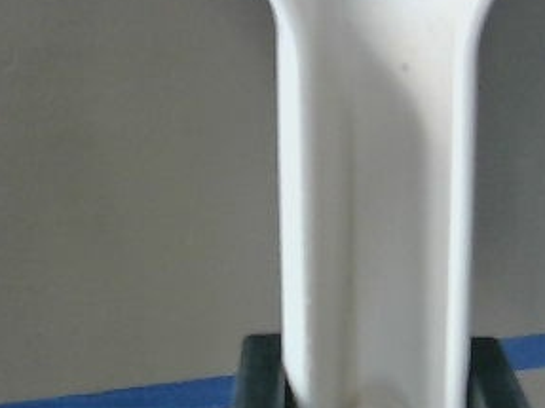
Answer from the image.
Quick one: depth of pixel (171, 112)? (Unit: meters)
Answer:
approximately 0.190 m
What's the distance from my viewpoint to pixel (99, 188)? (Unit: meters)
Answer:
approximately 0.194 m
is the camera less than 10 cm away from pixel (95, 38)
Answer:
no
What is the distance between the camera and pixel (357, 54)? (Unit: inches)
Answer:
approximately 5.6 in
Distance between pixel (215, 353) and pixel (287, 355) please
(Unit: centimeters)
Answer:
approximately 6.7 cm
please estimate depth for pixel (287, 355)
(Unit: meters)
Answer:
approximately 0.141 m
